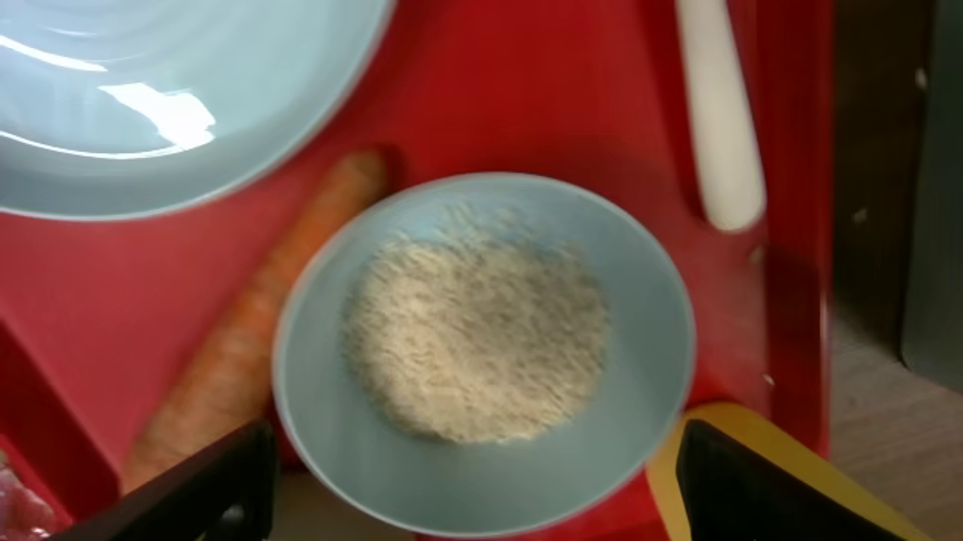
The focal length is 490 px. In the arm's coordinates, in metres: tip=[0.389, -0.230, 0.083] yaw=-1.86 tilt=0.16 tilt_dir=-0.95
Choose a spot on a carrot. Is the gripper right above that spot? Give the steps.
Carrot: at (218, 397)
Going straight down, the gripper lands at: (459, 306)
Offset right in the image ≈ -0.074 m
Offset up in the image ≈ -0.023 m
Image right, in the arm's axes = (cos(yaw), sin(yaw)) = (cos(-1.86), sin(-1.86)) = (-0.285, -0.958)
Image up, in the arm's axes = (-sin(yaw), cos(yaw)) = (0.958, -0.285)
Move = offset right × image right + offset up × image up = -0.074 × (-0.285, -0.958) + (-0.023) × (0.958, -0.285) = (-0.001, 0.077) m
New position = tip + move = (0.389, -0.230) + (-0.001, 0.077) = (0.388, -0.153) m
Distance to move = √((-0.001)² + 0.077²) = 0.077 m
Lined up (within 0.02 m)? 0.077 ≥ 0.02, so no
